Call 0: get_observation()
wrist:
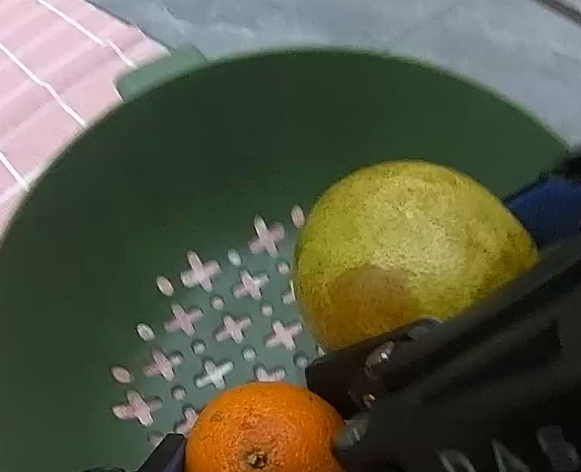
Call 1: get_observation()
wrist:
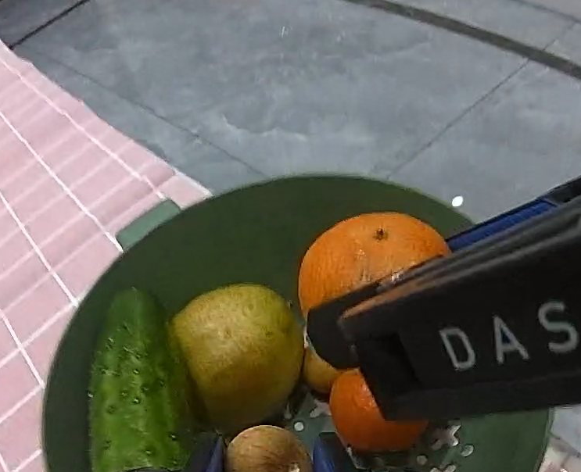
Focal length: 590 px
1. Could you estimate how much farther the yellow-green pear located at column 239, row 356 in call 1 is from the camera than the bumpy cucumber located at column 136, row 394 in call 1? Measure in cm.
about 4.8 cm
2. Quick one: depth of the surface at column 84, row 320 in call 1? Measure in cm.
about 23.8 cm
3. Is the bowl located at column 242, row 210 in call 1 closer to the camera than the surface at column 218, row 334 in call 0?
no
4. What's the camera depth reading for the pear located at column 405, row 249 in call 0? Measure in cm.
about 12.9 cm
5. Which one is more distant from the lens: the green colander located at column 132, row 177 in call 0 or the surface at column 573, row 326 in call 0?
the green colander located at column 132, row 177 in call 0
